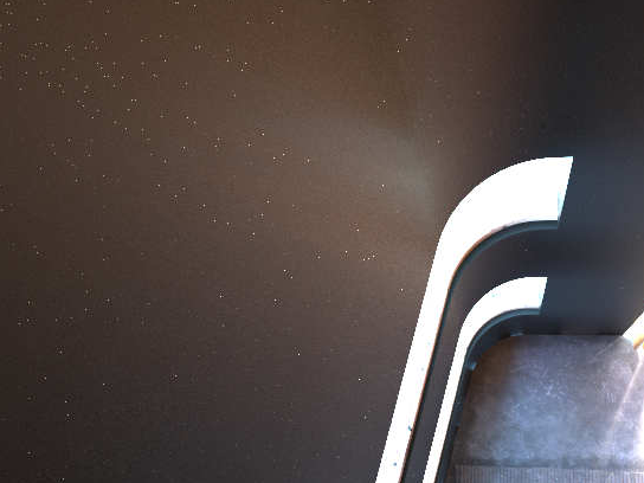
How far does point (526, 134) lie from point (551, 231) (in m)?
1.97

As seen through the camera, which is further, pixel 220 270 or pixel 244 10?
pixel 220 270

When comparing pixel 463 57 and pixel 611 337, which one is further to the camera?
pixel 611 337

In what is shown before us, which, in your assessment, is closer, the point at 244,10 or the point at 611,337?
the point at 244,10

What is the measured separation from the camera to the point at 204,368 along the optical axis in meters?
1.89

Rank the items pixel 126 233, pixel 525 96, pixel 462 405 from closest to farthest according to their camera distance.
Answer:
pixel 126 233 → pixel 525 96 → pixel 462 405

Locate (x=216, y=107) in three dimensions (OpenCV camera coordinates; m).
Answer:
(-0.17, -0.21, 1.60)

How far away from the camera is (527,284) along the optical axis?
11157 mm

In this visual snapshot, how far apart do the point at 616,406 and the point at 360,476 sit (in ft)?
23.6

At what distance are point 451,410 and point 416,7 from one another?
707 cm

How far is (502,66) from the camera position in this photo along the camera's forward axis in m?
3.87

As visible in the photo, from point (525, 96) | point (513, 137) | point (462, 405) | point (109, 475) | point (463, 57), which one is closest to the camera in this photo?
point (109, 475)

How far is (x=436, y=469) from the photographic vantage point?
372 inches

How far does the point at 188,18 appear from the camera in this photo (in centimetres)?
141

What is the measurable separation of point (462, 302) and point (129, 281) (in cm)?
598

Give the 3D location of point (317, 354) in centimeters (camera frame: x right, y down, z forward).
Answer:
(-1, 30, 288)

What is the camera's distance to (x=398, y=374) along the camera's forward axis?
477cm

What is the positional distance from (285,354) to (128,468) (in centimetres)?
89

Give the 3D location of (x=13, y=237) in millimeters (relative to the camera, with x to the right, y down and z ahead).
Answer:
(-330, -4, 1098)

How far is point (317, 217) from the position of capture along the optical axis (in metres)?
2.47

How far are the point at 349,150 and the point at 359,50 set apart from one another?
0.29m

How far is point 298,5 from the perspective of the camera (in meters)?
1.89

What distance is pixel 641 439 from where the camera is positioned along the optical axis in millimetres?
10821
